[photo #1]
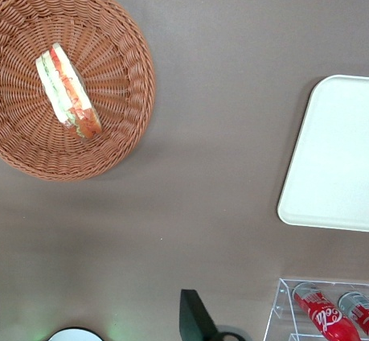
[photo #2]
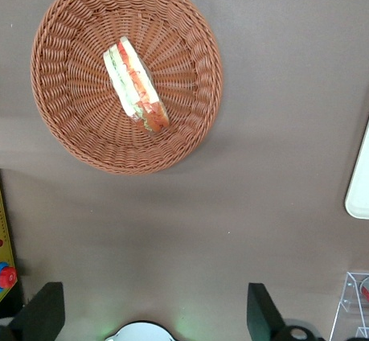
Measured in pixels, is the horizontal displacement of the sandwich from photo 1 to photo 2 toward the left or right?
right

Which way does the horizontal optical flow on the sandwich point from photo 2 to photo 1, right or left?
left

